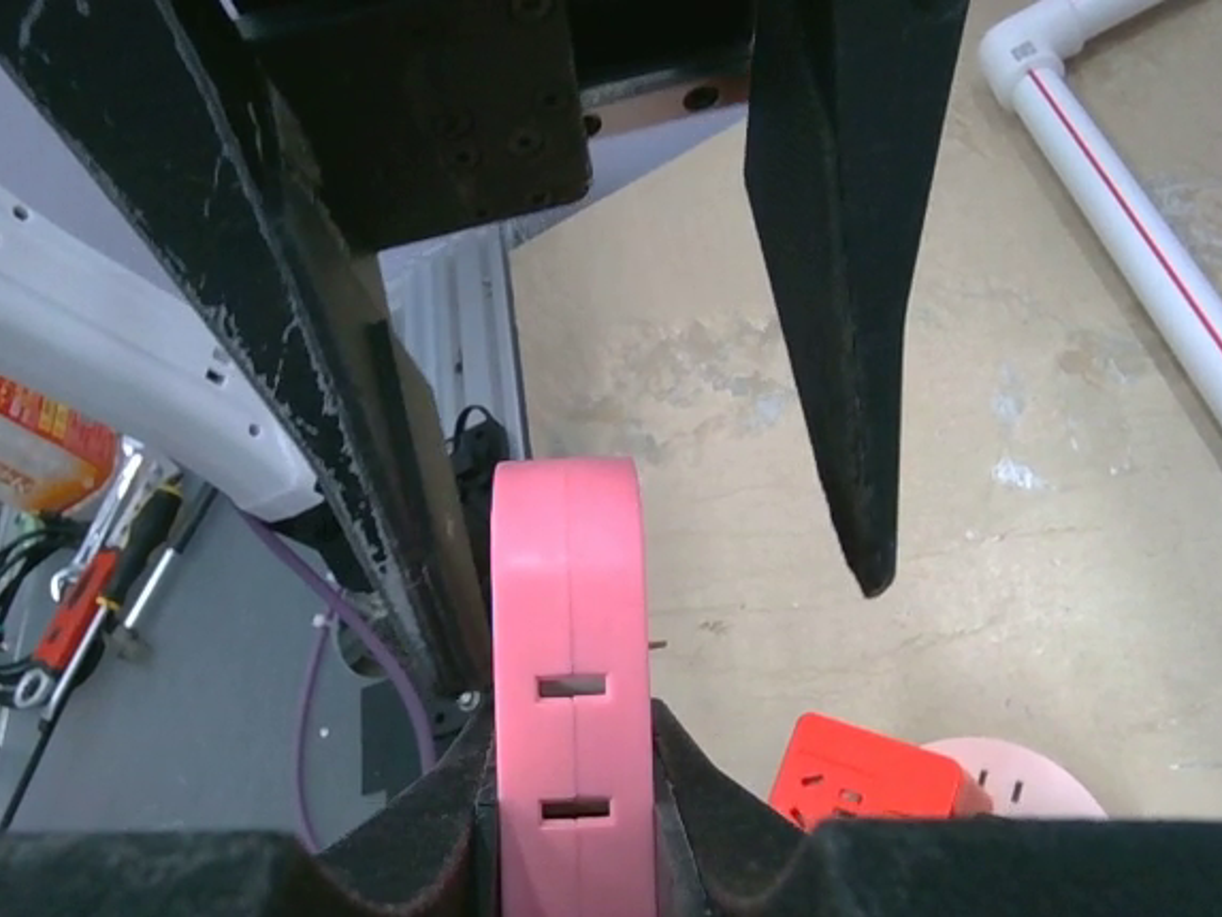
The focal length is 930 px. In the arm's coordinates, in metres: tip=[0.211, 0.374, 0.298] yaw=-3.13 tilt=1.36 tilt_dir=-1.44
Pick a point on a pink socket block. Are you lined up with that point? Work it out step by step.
Pink socket block: at (572, 662)
Going straight down, the gripper lands at: (935, 901)
Gap right in the image ~ 0.025 m (measured parallel to the ground, though from here the point appears left of the landing spot)
Gap up in the image ~ -0.015 m (measured parallel to the ground, though from here the point appears above the landing spot)
Image right, in the arm's axes = (cos(yaw), sin(yaw)) = (cos(-3.13), sin(-3.13)) = (-1.000, -0.012)
Image up, in the arm's axes = (-sin(yaw), cos(yaw)) = (0.012, -1.000)
Move = gap right * image right + gap up * image up = 0.025 * (-1.000, -0.012) + (-0.015) * (0.012, -1.000) = (-0.025, 0.015) m
Target = tip + move = (0.211, 0.374) + (-0.025, 0.015) = (0.186, 0.389) m
Length of the move = sqrt((-0.025)**2 + 0.015**2) = 0.029 m
Lined up (within 0.02 m)? 0.029 >= 0.02, so no
